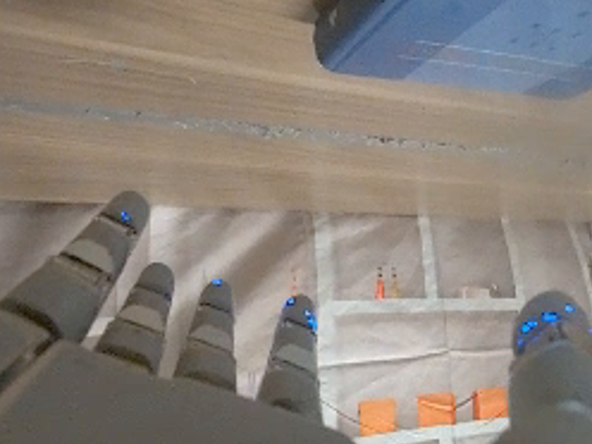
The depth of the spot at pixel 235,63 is 29cm.
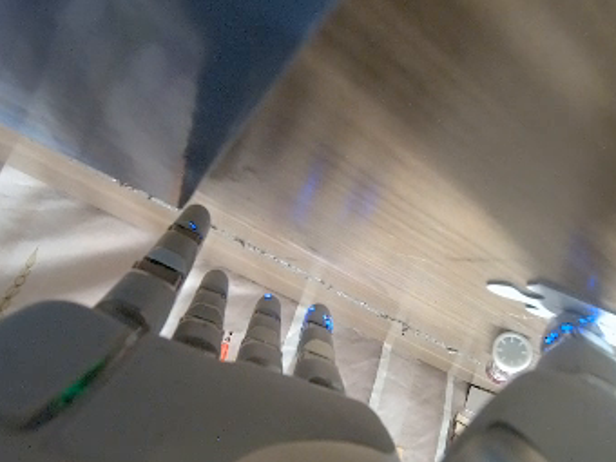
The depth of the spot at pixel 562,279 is 12cm.
